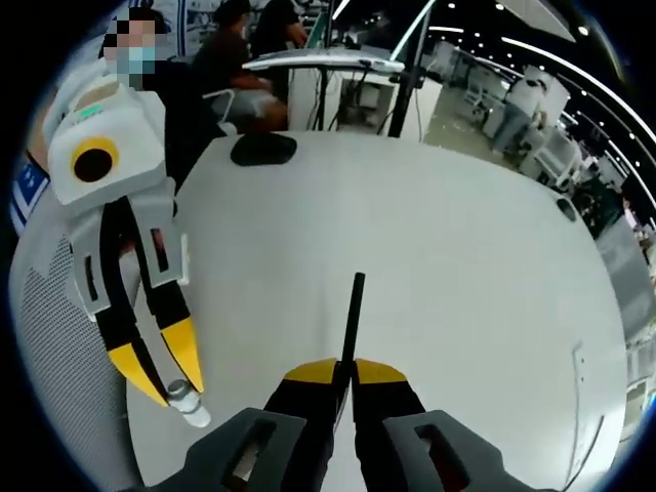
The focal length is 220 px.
Prompt: camera to point [242, 305] distance pls
Response: Approx. 17.0 cm

Prompt: Could you estimate how far point [267, 286] is from the camera?
Response: Approx. 18.3 cm

Prompt: What's the camera's distance to point [433, 361]?
Response: Approx. 15.9 cm

Prompt: From this vantage point, how far off is point [290, 332]?
Response: Approx. 16.3 cm

Prompt: Find the distance between point [439, 291] and the camera.
Response: Approx. 19.7 cm

Prompt: What's the camera's distance to point [327, 179]?
Response: Approx. 26.9 cm

